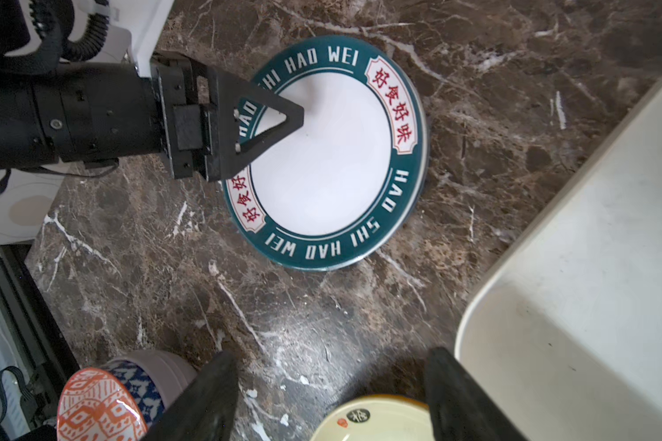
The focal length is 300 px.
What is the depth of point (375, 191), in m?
0.233
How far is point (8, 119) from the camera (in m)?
0.152
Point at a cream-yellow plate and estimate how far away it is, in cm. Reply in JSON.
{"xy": [371, 433], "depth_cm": 22.1}
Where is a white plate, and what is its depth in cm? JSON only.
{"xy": [321, 153], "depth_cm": 25.8}
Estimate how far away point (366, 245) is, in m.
0.226
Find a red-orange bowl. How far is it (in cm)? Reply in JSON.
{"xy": [101, 414], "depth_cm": 27.6}
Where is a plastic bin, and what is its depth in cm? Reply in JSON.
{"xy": [619, 254], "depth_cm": 19.0}
